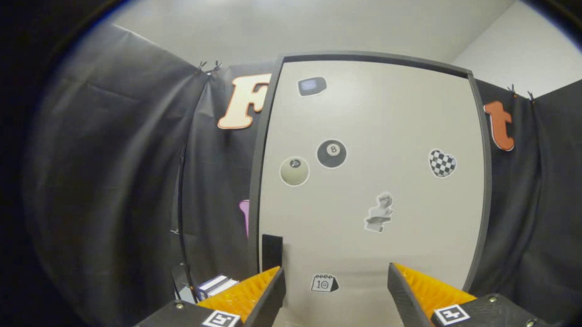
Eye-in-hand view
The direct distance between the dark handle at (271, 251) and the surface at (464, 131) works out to 36.1 centimetres.
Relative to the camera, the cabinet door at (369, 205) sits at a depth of 25.3 centimetres.
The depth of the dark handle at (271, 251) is 26.6 centimetres.
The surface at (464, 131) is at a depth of 22.9 centimetres.
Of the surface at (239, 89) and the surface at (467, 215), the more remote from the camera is the surface at (239, 89).
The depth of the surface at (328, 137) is 29.1 centimetres.
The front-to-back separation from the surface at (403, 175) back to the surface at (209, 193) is 56.8 centimetres.
